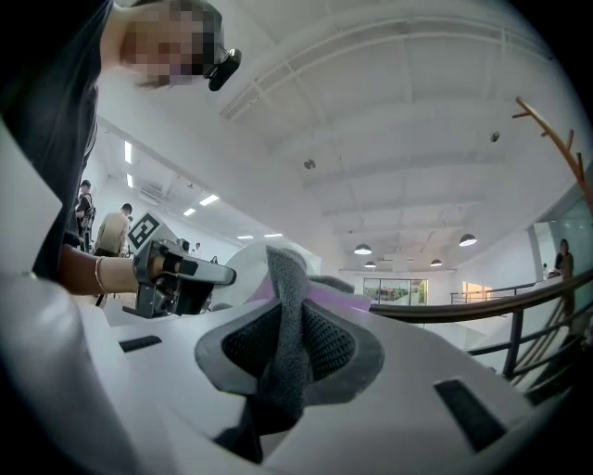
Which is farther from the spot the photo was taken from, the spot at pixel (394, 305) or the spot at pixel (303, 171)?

the spot at pixel (303, 171)

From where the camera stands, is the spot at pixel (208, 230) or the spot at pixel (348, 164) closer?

the spot at pixel (348, 164)

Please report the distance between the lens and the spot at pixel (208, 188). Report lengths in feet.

approximately 6.6 feet

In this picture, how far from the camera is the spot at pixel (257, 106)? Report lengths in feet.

approximately 6.2 feet

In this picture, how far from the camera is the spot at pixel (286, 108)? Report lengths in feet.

approximately 6.3 feet

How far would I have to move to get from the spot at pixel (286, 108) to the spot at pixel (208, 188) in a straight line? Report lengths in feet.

approximately 6.2 feet

